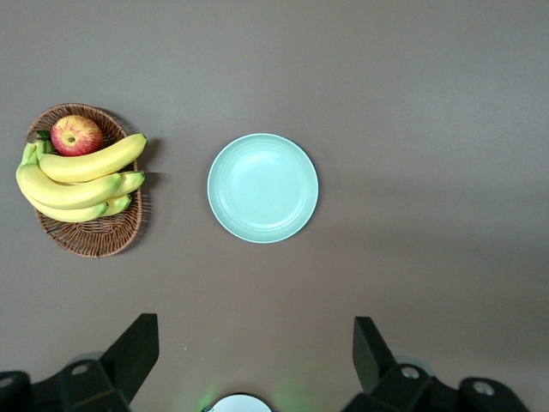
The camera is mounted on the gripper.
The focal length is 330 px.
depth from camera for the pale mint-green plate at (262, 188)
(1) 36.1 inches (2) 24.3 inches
(2) 24.3 inches
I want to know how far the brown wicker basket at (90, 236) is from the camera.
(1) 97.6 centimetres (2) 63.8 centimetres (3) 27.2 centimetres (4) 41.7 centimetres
(2) 63.8 centimetres
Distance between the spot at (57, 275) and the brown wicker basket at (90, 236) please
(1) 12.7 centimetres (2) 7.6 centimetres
(1) 12.7 centimetres
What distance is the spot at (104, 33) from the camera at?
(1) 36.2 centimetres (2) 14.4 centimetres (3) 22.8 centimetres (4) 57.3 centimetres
(4) 57.3 centimetres
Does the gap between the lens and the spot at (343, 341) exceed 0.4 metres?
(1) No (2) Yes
(2) Yes
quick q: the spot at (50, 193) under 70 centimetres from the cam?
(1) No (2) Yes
(2) Yes
